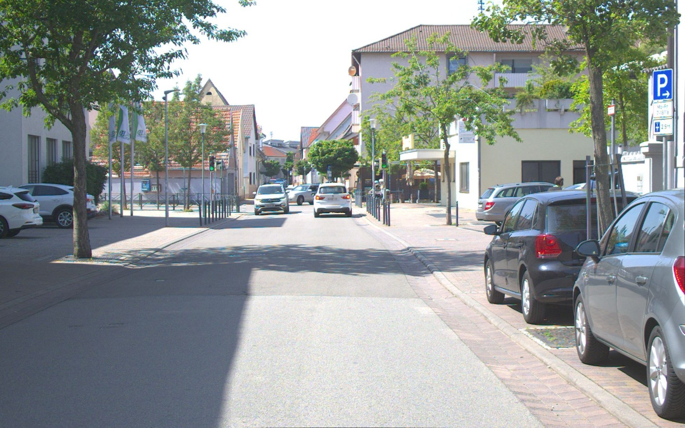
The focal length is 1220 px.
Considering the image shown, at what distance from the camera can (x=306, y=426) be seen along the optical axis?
836 cm

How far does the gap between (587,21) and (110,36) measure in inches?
621

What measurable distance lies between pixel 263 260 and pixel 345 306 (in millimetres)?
8821

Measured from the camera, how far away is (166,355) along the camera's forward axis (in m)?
11.8

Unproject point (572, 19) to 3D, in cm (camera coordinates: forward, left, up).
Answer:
(1179, -224, 183)

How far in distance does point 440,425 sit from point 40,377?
163 inches

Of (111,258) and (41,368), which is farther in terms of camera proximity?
(111,258)

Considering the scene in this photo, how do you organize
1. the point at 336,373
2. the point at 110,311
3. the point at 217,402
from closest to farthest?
the point at 217,402 < the point at 336,373 < the point at 110,311

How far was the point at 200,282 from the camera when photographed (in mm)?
19740

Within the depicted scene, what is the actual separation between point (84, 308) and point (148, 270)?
22.3 feet

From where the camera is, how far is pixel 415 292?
1792 cm

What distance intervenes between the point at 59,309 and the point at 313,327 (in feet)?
15.9

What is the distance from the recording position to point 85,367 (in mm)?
11338

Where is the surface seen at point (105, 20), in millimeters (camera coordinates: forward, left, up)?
(24214, 4641, 3715)

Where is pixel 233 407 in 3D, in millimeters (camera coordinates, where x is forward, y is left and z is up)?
(9062, 792, -1458)

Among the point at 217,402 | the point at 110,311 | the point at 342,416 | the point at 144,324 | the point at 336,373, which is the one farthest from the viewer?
the point at 110,311

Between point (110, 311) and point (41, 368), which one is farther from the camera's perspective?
point (110, 311)

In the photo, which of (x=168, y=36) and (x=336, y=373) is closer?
(x=336, y=373)

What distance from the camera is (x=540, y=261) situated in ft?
43.5

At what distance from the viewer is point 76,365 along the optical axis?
37.5 ft

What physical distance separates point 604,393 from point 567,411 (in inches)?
20.7

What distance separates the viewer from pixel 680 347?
749 cm

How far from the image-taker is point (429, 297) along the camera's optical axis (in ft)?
56.4
